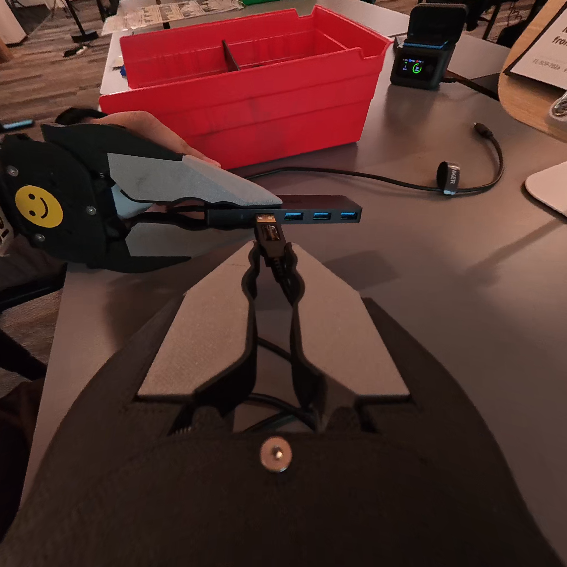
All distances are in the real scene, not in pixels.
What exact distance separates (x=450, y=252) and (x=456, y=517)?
0.232 meters

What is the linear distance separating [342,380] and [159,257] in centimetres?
15.4

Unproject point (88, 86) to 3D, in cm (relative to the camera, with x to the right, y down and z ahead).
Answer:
(-208.5, -211.2, 266.6)

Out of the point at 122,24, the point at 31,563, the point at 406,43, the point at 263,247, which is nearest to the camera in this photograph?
the point at 31,563

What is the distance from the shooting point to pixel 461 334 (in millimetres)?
195

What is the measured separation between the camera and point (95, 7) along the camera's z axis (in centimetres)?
460.0

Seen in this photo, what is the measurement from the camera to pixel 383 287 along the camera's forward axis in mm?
219

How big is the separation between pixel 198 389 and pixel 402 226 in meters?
0.246

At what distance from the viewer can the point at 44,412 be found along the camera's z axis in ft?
0.583

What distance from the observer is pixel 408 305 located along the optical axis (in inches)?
8.26

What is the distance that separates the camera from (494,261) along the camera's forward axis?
228mm

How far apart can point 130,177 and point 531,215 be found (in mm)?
336

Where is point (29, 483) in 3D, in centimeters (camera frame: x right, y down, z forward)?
(-14.8, 11.5, 15.6)

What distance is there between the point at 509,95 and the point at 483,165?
9.2 centimetres

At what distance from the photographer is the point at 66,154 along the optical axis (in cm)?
13.7

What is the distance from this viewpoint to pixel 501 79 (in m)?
0.224

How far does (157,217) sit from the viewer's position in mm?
168

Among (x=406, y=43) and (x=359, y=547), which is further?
(x=406, y=43)

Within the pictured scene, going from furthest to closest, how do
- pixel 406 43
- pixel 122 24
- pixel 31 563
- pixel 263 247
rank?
pixel 122 24, pixel 406 43, pixel 263 247, pixel 31 563

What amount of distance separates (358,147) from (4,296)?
18.24 inches

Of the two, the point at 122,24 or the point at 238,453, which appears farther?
the point at 122,24

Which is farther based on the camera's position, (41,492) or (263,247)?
(263,247)

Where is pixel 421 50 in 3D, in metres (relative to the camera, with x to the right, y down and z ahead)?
(0.202, -0.344, 0.383)
